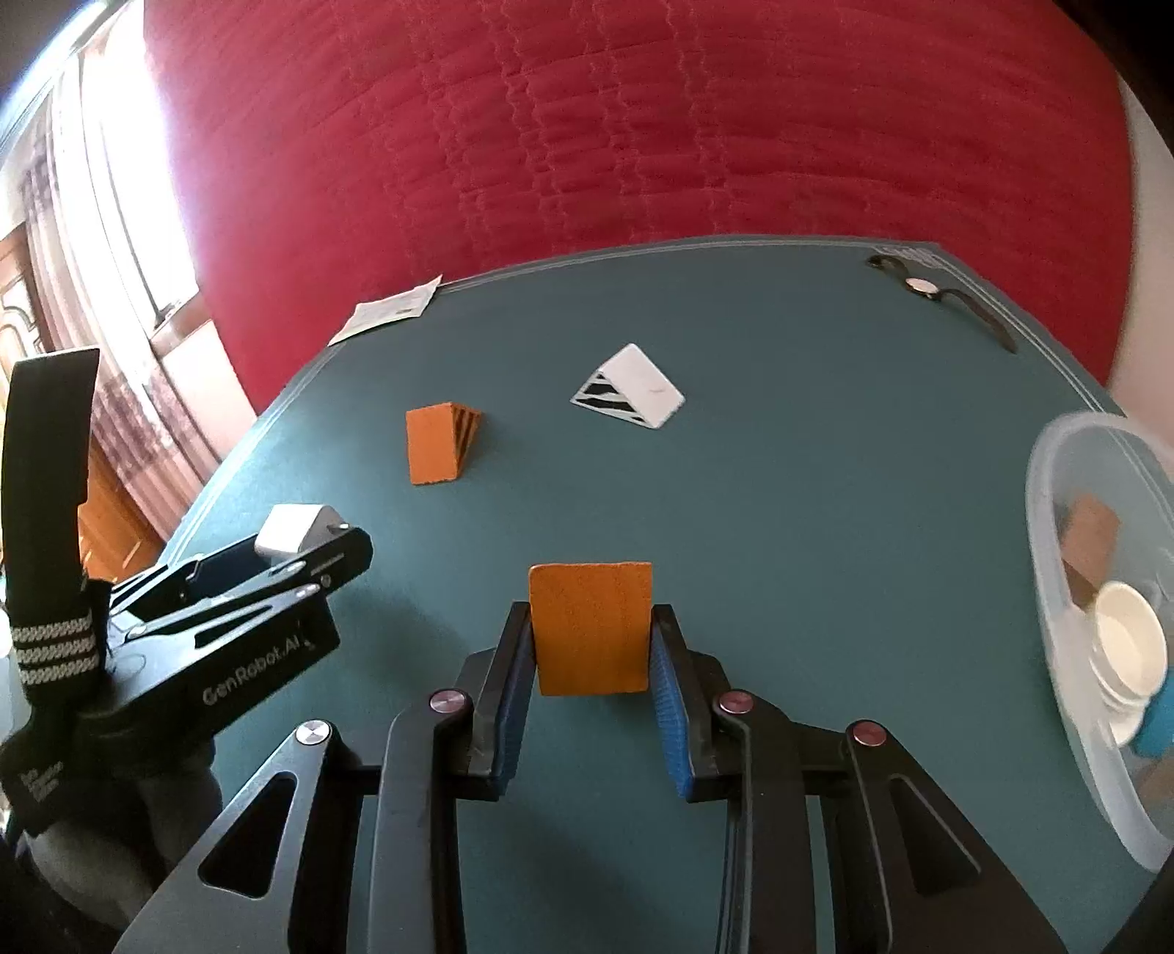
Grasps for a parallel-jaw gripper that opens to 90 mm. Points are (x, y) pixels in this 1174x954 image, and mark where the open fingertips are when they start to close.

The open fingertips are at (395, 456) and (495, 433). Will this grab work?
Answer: Yes

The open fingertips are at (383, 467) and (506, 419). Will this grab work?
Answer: Yes

